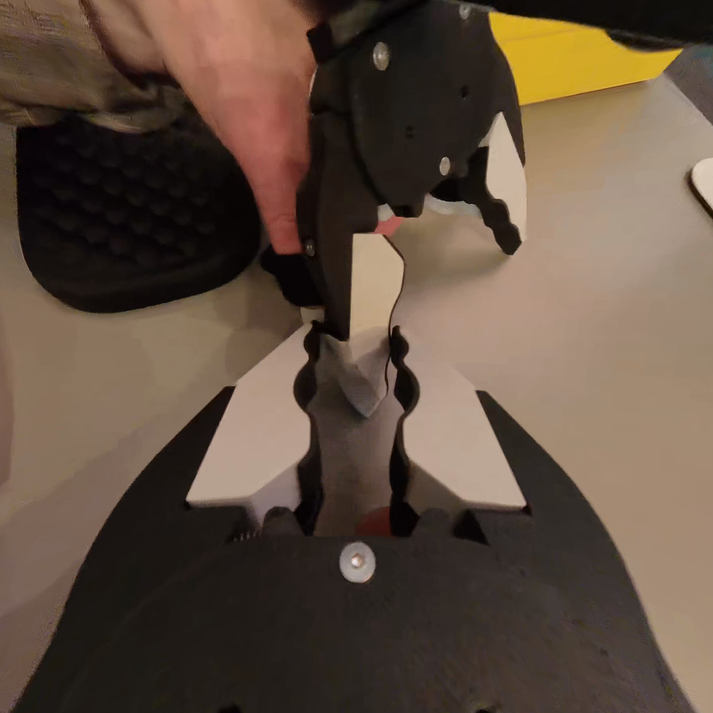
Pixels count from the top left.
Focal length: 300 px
Q1. The counter at pixel 559,347 — depth? I need it in millimetres. Roughly is fine. Say it as you would aloud.
A1. One hundred eighty-six millimetres

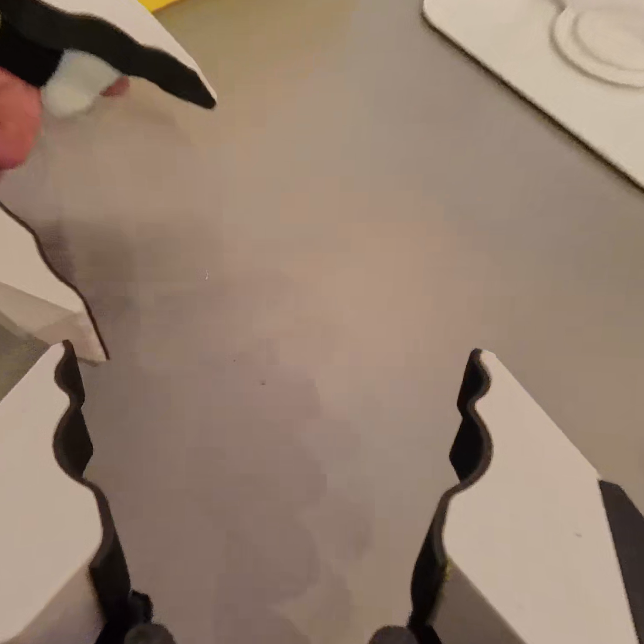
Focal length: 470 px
Q2. The table at pixel 316,200 — depth? I need it in millimetres. Roughly is fine. Say it as you would aloud.
A2. Two hundred seventy-three millimetres

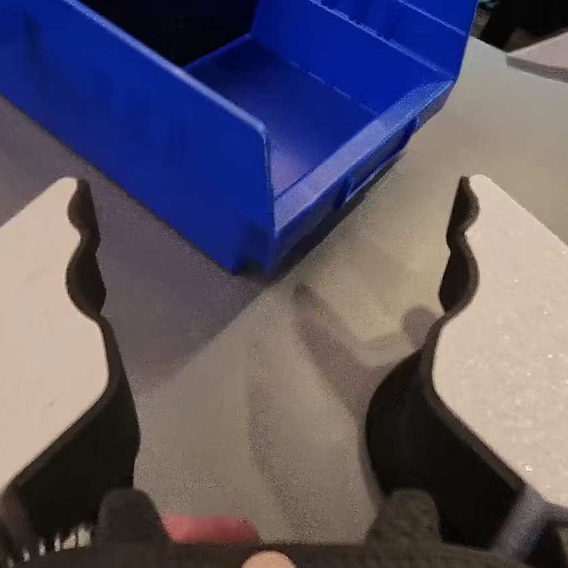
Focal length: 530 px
Q3. The blue bin at pixel 117,76 — depth? I need it in millimetres. Roughly is fine. Say it as you would aloud.
A3. Two hundred twelve millimetres

